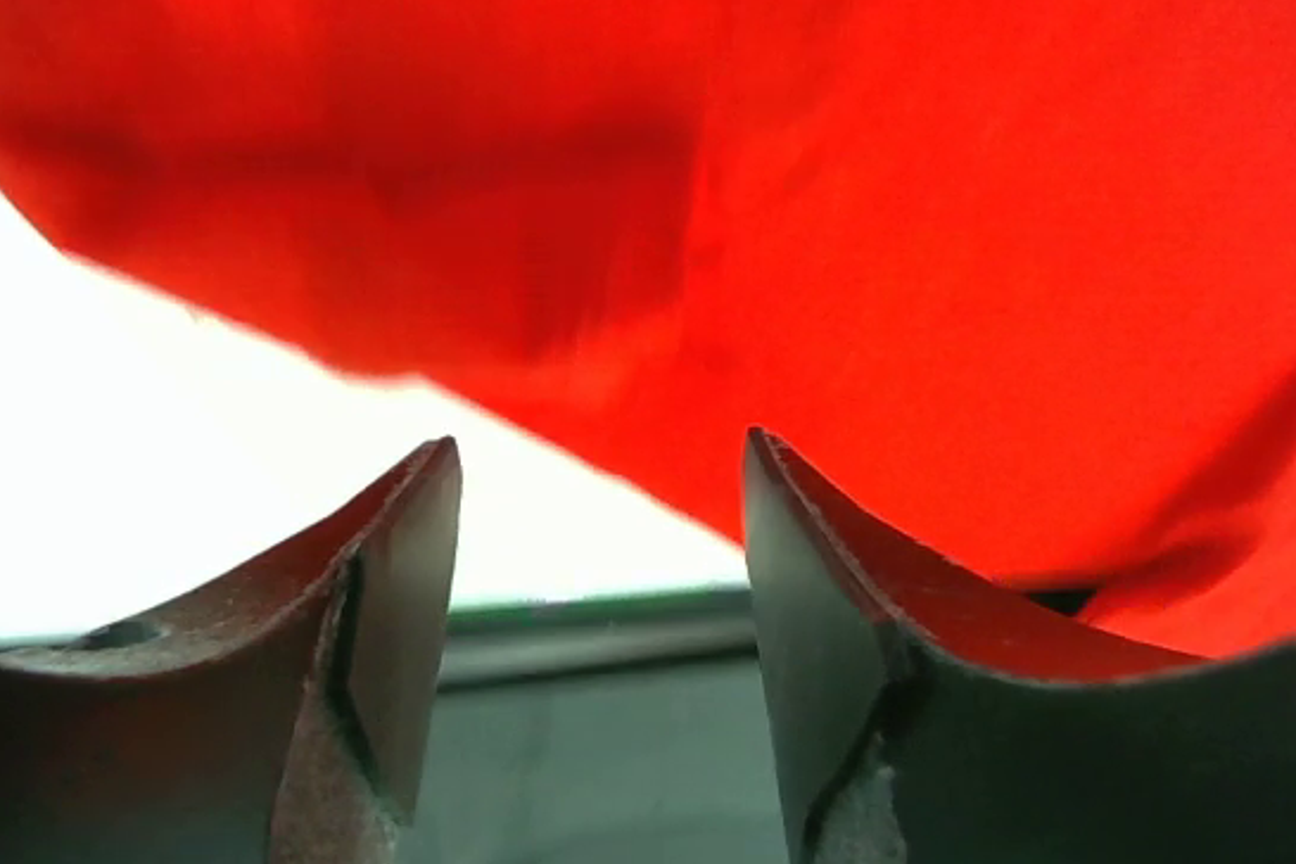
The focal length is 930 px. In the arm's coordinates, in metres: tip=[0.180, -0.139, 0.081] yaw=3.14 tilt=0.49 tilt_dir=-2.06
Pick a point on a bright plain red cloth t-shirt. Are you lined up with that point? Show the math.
Bright plain red cloth t-shirt: pixel (891, 117)
Going straight down, the gripper lands at: (523, 295)
Error right in the image ~ 0.087 m
Error up in the image ~ 0.035 m
Image right, in the arm's axes = (cos(yaw), sin(yaw)) = (cos(3.14), sin(3.14)) = (-1.000, 0.002)
Image up, in the arm's axes = (-sin(yaw), cos(yaw)) = (-0.002, -1.000)
Move = error right * image right + error up * image up = 0.087 * (-1.000, 0.002) + 0.035 * (-0.002, -1.000) = (-0.087, -0.035) m
New position = tip + move = (0.180, -0.139) + (-0.087, -0.035) = (0.093, -0.174) m
Length of the move = sqrt((-0.087)**2 + (-0.035)**2) = 0.094 m
Lined up (within 0.02 m)? 0.094 >= 0.02, so no
